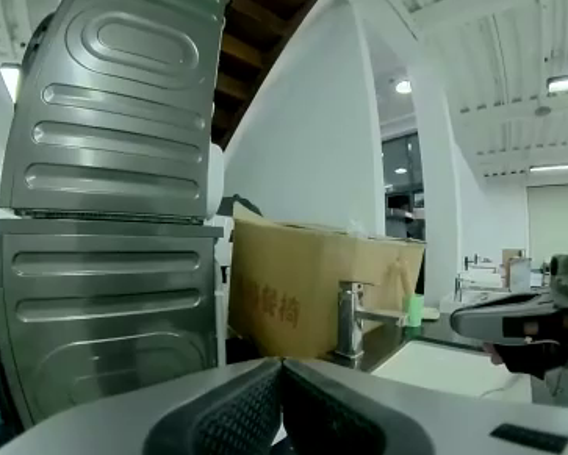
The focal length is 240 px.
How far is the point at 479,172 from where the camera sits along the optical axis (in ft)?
15.012

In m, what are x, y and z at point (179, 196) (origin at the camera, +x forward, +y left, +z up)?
(0.536, 0.251, 0.077)

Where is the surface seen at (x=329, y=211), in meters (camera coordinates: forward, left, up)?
(1.281, -0.248, 0.087)

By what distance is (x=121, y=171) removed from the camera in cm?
44.6

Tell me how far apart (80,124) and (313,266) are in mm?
633

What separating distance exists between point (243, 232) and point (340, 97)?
98.3 cm

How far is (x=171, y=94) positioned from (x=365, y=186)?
92.3 cm

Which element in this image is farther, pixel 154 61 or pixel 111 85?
pixel 154 61

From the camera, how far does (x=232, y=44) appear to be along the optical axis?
1359 millimetres

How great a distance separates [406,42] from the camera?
143.6 cm

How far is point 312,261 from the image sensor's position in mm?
598

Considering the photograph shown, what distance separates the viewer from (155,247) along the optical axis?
1.612ft

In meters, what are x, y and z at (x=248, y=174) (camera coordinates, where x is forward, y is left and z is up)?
(1.863, 0.287, 0.430)

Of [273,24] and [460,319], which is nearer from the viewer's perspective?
[460,319]

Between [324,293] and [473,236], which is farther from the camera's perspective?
[473,236]

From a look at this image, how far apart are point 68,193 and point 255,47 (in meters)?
1.674

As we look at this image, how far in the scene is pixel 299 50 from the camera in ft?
4.880

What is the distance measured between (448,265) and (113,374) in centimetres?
190.1

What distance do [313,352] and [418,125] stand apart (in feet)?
6.138

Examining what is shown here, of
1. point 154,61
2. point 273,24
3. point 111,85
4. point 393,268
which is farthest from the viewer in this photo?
point 273,24

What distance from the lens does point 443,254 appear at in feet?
5.000

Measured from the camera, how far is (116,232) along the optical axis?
1.430ft

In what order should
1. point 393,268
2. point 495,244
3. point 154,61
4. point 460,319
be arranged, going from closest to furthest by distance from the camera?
point 460,319 < point 154,61 < point 393,268 < point 495,244
